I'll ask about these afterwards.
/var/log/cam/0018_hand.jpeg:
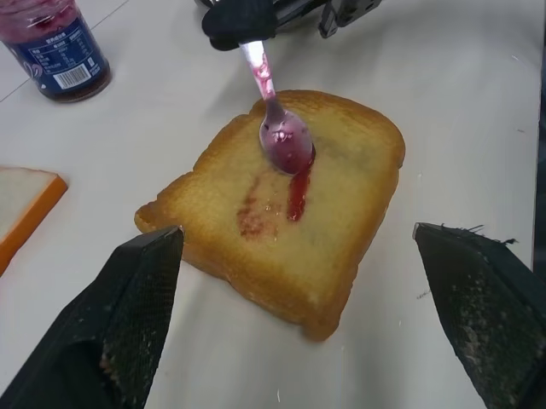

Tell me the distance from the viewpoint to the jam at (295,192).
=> Approximately 17.7 cm.
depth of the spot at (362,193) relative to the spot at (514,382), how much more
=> Approximately 11.2 cm.
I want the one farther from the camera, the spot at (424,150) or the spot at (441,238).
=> The spot at (424,150).
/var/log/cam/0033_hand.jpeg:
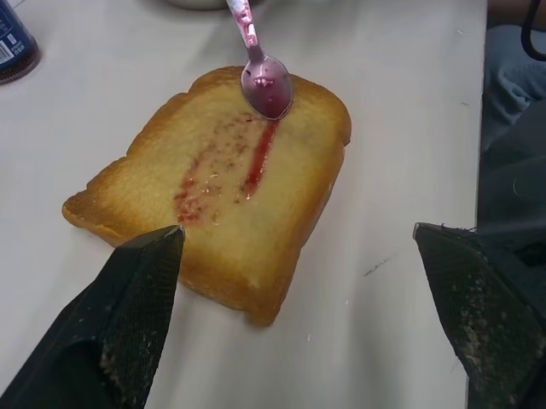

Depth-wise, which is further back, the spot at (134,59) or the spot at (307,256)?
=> The spot at (134,59).
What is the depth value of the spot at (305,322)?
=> Approximately 14.6 cm.
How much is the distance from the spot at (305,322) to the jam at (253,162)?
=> Approximately 8.0 cm.
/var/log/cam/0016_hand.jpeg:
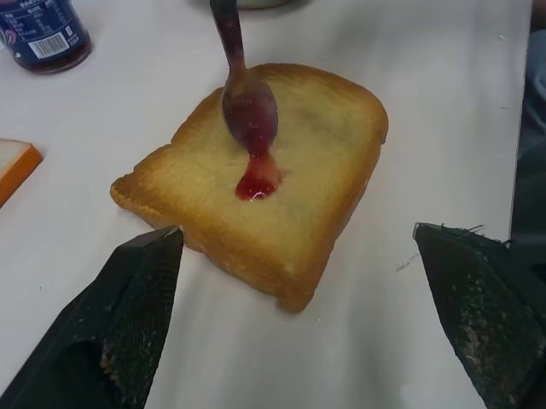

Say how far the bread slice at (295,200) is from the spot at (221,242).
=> Approximately 3.9 cm.
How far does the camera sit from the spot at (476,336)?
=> Approximately 7.4 cm.
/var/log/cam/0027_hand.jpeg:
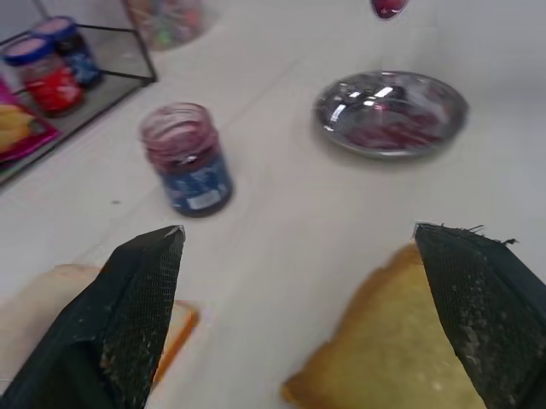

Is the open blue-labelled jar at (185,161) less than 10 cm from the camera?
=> No.
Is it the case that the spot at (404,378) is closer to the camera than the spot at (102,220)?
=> Yes.
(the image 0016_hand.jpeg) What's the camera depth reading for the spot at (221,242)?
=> Approximately 15.2 cm.
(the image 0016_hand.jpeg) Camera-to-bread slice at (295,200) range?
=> Approximately 16.2 cm.
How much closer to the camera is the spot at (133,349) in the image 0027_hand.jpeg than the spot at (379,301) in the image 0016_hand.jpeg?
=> 8.5 cm.
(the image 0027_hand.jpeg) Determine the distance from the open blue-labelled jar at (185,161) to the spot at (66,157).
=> Approximately 22.0 cm.
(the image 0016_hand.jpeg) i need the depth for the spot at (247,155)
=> Approximately 17.8 cm.
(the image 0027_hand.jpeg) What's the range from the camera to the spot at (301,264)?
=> Approximately 24.5 cm.
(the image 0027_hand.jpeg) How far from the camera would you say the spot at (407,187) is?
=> Approximately 28.1 cm.
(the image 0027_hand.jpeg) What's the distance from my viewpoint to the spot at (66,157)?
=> Approximately 38.2 cm.
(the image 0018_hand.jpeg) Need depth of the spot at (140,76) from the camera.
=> Approximately 28.0 cm.
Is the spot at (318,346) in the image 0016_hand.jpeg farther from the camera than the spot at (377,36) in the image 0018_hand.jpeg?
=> No.
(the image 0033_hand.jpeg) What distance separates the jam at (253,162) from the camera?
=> Approximately 17.1 cm.
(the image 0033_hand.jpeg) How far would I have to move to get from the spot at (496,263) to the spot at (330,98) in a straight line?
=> Approximately 14.6 cm.
